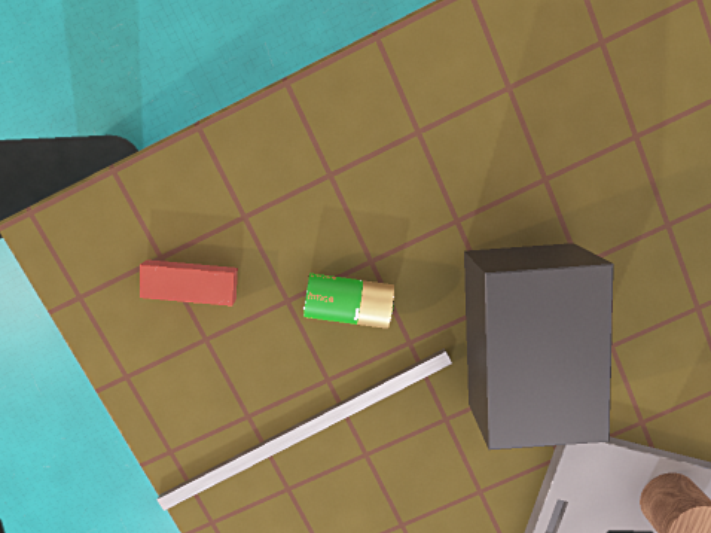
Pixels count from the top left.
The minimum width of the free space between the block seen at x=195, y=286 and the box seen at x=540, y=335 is 13.5 centimeters.
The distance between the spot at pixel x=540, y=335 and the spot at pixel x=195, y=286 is 19.6 centimeters.
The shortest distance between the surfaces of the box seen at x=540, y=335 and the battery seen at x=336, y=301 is 4.3 centimeters.
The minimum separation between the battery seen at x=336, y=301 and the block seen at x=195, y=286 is 4.2 centimeters.
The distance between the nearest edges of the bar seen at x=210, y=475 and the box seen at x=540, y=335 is 1.0 centimeters.
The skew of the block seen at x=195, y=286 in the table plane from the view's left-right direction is 5 degrees.
